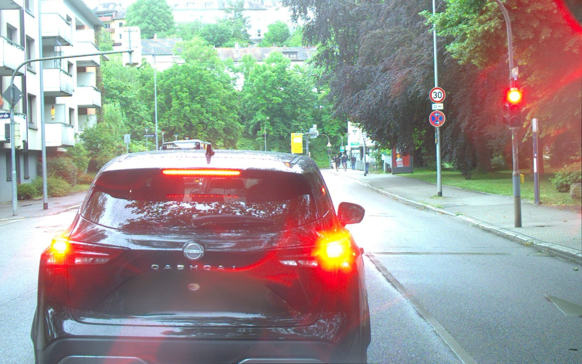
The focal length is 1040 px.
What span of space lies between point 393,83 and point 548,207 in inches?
995

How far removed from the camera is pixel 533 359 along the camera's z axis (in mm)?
8350

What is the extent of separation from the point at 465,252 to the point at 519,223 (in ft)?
23.2

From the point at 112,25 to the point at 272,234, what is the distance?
72.7 meters

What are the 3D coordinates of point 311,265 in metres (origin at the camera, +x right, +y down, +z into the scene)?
(0.11, 0.43, 5.20)

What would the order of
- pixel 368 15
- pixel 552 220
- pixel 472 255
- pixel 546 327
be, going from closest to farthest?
1. pixel 546 327
2. pixel 472 255
3. pixel 552 220
4. pixel 368 15

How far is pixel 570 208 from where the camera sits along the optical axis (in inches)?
1133

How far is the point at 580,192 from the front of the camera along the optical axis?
3416cm

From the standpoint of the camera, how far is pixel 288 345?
509 centimetres

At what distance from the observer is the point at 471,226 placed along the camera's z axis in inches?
983

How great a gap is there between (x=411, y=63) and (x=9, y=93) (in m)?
17.9

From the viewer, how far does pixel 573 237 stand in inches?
794

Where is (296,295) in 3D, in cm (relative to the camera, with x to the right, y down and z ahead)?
(4, 58, 515)

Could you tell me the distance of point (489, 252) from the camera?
18.2 m

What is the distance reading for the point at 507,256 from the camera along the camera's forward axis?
683 inches

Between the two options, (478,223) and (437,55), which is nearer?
(478,223)

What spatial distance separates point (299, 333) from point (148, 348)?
0.76 meters

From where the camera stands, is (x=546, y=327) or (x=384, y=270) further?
(x=384, y=270)

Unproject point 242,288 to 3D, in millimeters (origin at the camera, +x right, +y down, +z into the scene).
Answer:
(-231, 539, 5118)

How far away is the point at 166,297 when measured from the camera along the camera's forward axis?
514 cm

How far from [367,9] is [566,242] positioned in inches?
1624

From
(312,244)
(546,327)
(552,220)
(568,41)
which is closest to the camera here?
(312,244)

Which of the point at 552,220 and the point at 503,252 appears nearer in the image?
the point at 503,252
